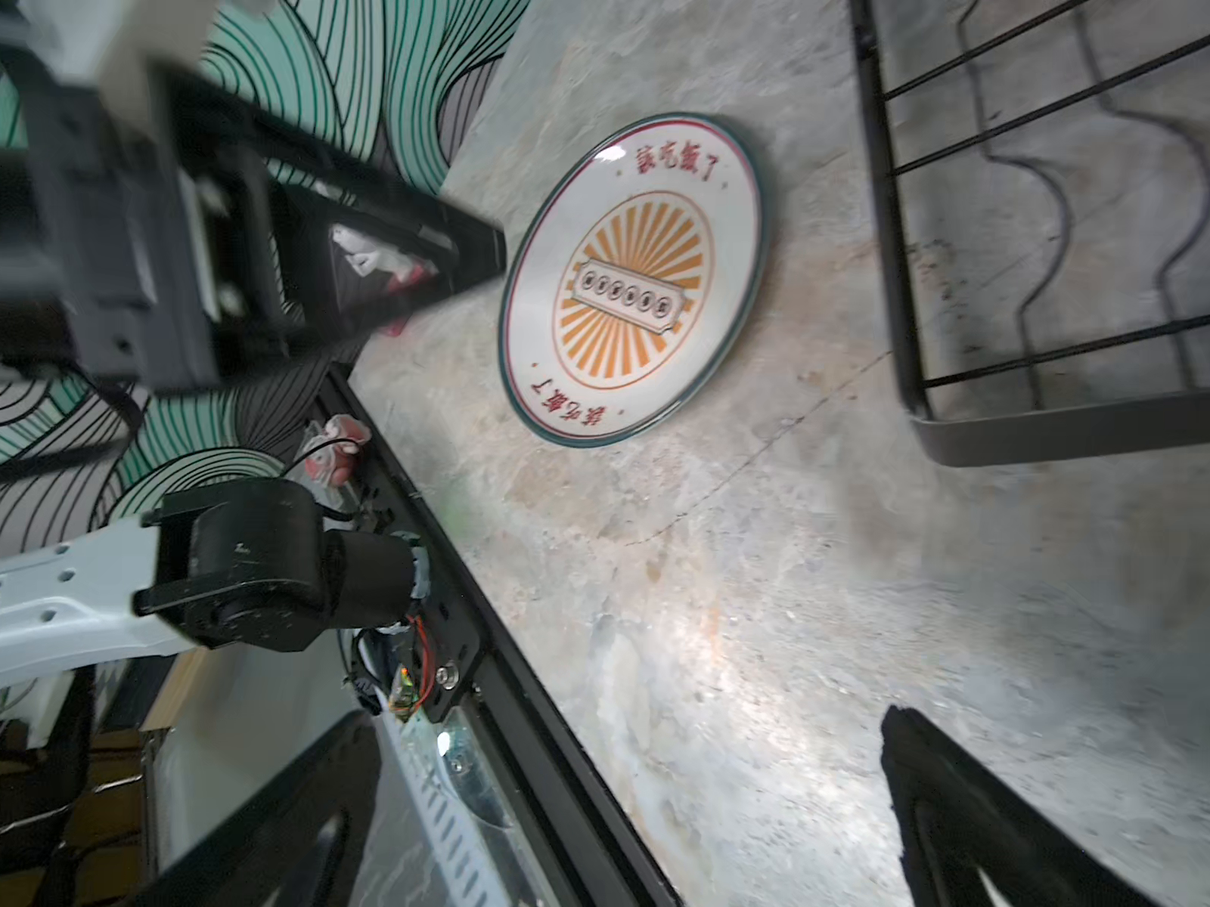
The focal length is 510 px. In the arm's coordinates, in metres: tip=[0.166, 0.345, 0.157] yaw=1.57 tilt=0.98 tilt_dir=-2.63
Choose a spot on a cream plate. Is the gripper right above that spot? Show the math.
Cream plate: at (639, 259)
Where the gripper would land: (838, 682)
Error right in the picture ≈ -0.087 m
Error up in the picture ≈ 0.229 m
Picture right, in the arm's axes = (cos(yaw), sin(yaw)) = (cos(1.57), sin(1.57)) = (0.001, 1.000)
Picture up, in the arm's axes = (-sin(yaw), cos(yaw)) = (-1.000, 0.001)
Move = error right · picture right + error up · picture up = -0.087 · (0.001, 1.000) + 0.229 · (-1.000, 0.001) = (-0.229, -0.087) m
Goal = tip + move = (0.166, 0.345) + (-0.229, -0.087) = (-0.063, 0.258) m
Distance to move = √((-0.229)² + (-0.087)²) = 0.245 m
Lined up (within 0.02 m)? 0.245 ≥ 0.02, so no
